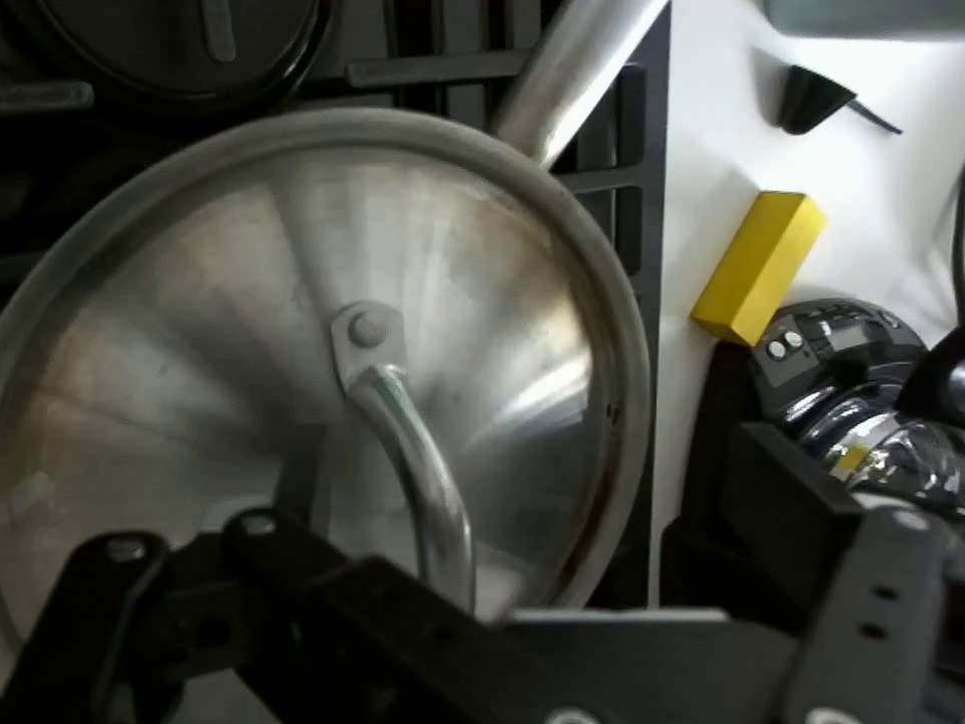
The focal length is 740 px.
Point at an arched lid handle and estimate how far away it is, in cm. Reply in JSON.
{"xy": [436, 494], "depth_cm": 15.9}
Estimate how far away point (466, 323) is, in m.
0.193
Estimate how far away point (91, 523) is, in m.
0.171
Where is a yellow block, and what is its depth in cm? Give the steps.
Pixel: (756, 272)
Edge pixels: (719, 337), (800, 193)
Size in the image = sqrt((800 - 719)**2 + (337 - 193)**2) = 165 px
Physical size ~ 8.5 cm
Distance = focal length * physical size / size in the image = 740 * 8.5 / 165 = 38.1 cm
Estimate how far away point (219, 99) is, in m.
0.279
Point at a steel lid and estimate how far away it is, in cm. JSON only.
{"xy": [175, 342], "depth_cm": 16.8}
